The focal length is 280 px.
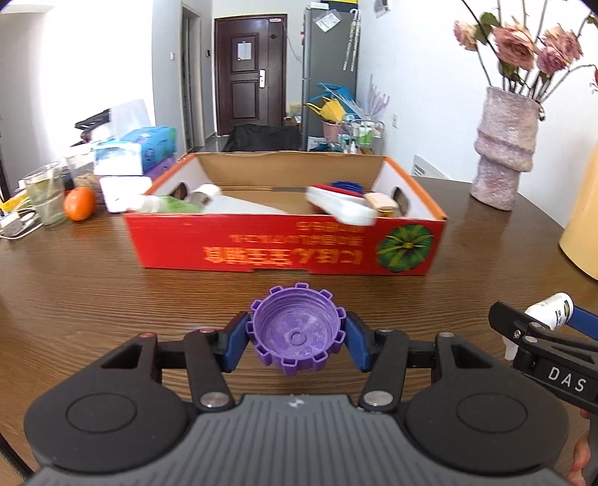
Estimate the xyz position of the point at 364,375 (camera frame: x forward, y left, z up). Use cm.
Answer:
(18.8, -5.0, -9.3)

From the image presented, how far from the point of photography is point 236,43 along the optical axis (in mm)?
3479

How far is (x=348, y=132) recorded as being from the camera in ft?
6.182

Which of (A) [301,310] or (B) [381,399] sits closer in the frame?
(B) [381,399]

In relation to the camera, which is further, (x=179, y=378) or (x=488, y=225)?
(x=488, y=225)

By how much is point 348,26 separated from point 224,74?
2.418 meters

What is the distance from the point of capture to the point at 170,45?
2188 mm

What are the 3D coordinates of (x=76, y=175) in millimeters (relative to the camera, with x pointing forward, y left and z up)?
(398, 426, 143)

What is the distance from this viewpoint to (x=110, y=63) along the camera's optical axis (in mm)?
1764

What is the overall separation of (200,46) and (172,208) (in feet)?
13.495

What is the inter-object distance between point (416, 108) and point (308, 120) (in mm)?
1643

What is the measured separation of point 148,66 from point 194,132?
162.8 cm

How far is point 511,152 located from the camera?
15.11 inches

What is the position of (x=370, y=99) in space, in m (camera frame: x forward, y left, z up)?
(2.077, -0.618, 1.278)

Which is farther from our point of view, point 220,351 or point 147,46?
point 147,46

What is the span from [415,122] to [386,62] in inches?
28.86

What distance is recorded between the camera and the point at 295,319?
0.500ft

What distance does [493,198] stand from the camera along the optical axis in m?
0.454

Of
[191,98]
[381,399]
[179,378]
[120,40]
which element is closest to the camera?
[381,399]

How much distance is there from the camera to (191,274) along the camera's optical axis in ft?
0.920

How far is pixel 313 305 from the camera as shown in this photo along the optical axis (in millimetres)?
155

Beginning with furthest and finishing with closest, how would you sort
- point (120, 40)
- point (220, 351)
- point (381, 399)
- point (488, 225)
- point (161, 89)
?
point (161, 89) > point (120, 40) > point (488, 225) > point (220, 351) > point (381, 399)

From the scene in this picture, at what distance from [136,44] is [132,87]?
17.36 inches
